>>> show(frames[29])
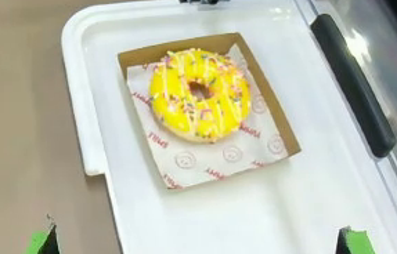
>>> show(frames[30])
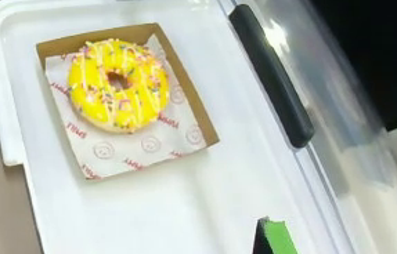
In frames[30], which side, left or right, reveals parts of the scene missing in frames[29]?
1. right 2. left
1
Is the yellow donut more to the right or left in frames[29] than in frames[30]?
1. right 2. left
1
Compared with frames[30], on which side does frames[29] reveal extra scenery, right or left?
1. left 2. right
1
